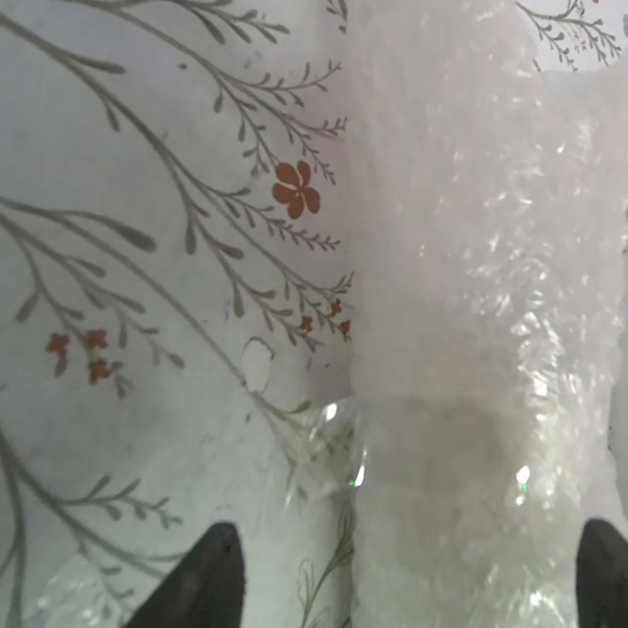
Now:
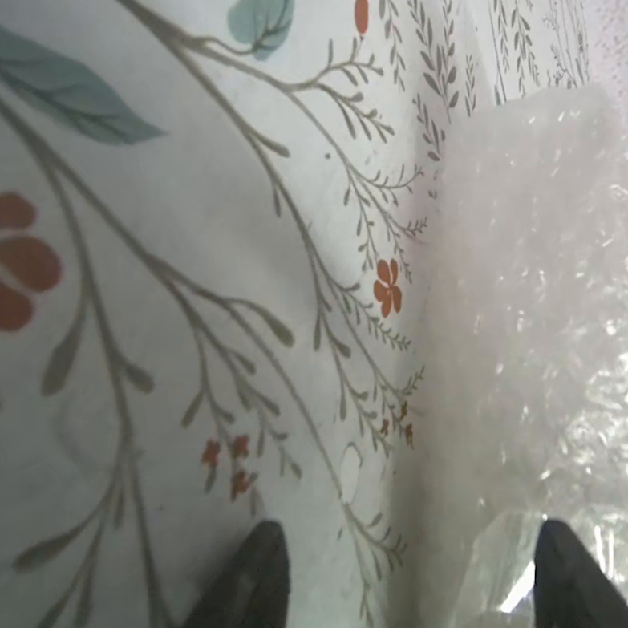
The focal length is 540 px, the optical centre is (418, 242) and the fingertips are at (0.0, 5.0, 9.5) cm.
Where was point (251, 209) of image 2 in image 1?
[76, 128]
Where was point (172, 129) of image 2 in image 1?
out of view
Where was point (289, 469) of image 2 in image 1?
[165, 359]
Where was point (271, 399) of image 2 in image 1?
[131, 299]
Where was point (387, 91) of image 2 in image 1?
out of view
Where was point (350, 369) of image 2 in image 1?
[244, 270]
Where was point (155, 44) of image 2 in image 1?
out of view
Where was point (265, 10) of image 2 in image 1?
out of view
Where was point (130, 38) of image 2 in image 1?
out of view
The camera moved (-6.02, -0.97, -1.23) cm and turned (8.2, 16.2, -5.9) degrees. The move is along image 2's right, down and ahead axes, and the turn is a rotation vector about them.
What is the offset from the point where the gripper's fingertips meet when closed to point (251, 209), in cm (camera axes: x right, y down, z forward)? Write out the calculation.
Same point in image 1: (76, 128)
Lens distortion: small
Without the rotation = (76, 128) rotated by (-8.2, -16.2, 5.9) degrees = (-162, 137)
Shift in x = -162 - 251 = -413 px
Pixels from centre = -162 - 418 = -580 px
Depth = (focal length * move right - pixels from centre * move ahead) / shift = (540 * (-6.02) - (-580) * (-1.23)) / (-413) = (-3250.8 - 713.4) / (-413) = -3964.2 / (-413) = 9.6 cm
Right of the camera = (x - centre x) * depth / focal length = (251 - 418) * 9.6 / 540 = -3.0 cm
Down from the camera = (y - centre y) * depth / focal length = (209 - 242) * 9.6 / 540 = -0.6 cm
From the fingertips = (right, down, depth) - fingertips = (-3.0, -0.6, 9.6) - (0.0, 5.0, 9.5) = (-3.0, -5.6, 0.1) cm
Would closing now pinch that exact spot? no
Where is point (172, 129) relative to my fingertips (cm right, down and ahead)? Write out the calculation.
Same point in image 1: out of view, so can't triangulate
Estimated depth ~ 8.2 cm
Right of the camera = (x - centre x) * depth / focal length = (172 - 418) * 8.2 / 540 = -3.7 cm
Down from the camera = (y - centre y) * depth / focal length = (129 - 242) * 8.2 / 540 = -1.7 cm
From the fingertips = (right, down, depth) - fingertips = (-3.7, -1.7, 8.2) - (0.0, 5.0, 9.5) = (-3.7, -6.7, -1.3) cm
Would closing now pinch that exact spot? no
